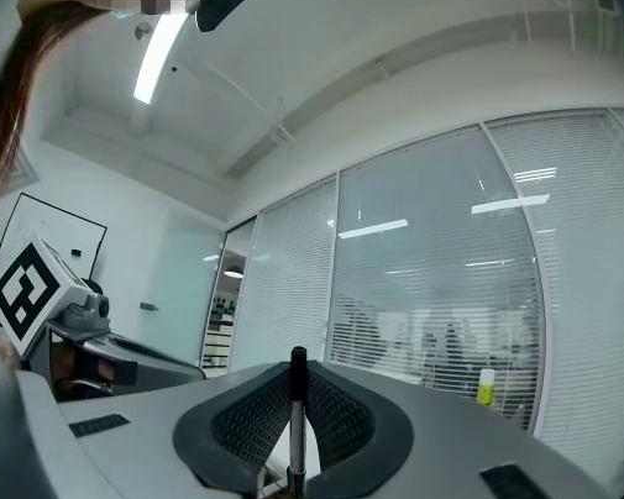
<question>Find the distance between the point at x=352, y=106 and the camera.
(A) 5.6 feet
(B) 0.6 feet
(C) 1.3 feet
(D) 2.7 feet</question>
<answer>(A)</answer>
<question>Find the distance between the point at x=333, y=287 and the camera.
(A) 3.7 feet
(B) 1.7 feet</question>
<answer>(A)</answer>
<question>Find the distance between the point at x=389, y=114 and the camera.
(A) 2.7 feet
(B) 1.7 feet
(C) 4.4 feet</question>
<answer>(C)</answer>
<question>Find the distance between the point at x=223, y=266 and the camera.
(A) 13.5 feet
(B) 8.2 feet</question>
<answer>(B)</answer>
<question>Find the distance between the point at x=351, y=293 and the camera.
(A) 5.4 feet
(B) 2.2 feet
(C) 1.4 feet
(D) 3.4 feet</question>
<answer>(D)</answer>
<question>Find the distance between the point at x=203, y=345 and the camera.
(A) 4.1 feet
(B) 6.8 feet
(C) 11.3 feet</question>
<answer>(B)</answer>
